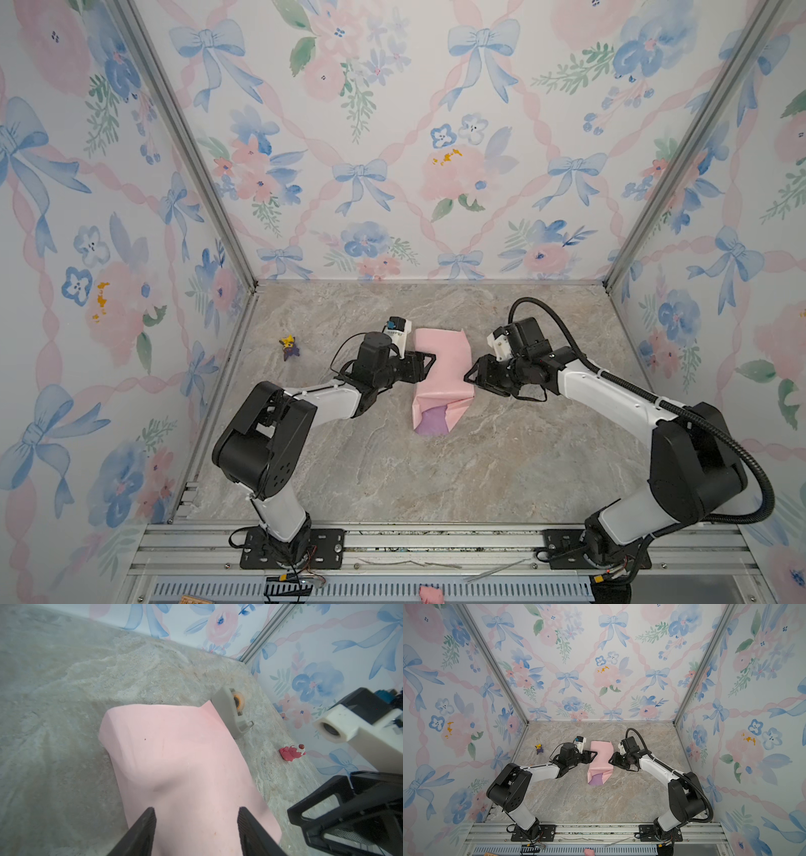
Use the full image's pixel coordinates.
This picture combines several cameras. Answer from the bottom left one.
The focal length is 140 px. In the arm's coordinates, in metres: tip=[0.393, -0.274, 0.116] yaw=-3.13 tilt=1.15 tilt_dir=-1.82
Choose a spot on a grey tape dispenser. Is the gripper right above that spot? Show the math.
Grey tape dispenser: at (229, 713)
Where the gripper would land: (163, 824)
Offset right in the image ≈ 0.139 m
Offset up in the image ≈ 0.216 m
Image right, in the arm's axes = (cos(yaw), sin(yaw)) = (cos(-3.13), sin(-3.13)) = (-1.000, -0.012)
Image up, in the arm's axes = (-sin(yaw), cos(yaw)) = (0.012, -1.000)
Move = offset right * image right + offset up * image up = 0.139 * (-1.000, -0.012) + 0.216 * (0.012, -1.000) = (-0.136, -0.218) m
New position = tip + move = (0.393, -0.274) + (-0.136, -0.218) = (0.257, -0.492) m
Length of the move = sqrt((-0.136)^2 + (-0.218)^2) = 0.257 m
Lined up (within 0.02 m)? 0.257 >= 0.02, so no
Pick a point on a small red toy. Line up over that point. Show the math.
Small red toy: at (292, 752)
Where the gripper would land: (163, 824)
Offset right in the image ≈ 0.362 m
Offset up in the image ≈ 0.175 m
Image right, in the arm's axes = (cos(yaw), sin(yaw)) = (cos(-3.13), sin(-3.13)) = (-1.000, -0.012)
Image up, in the arm's axes = (-sin(yaw), cos(yaw)) = (0.012, -1.000)
Move = offset right * image right + offset up * image up = 0.362 * (-1.000, -0.012) + 0.175 * (0.012, -1.000) = (-0.360, -0.179) m
New position = tip + move = (0.393, -0.274) + (-0.360, -0.179) = (0.033, -0.453) m
Length of the move = sqrt((-0.360)^2 + (-0.179)^2) = 0.402 m
Lined up before moving (within 0.02 m)? 0.402 >= 0.02, so no
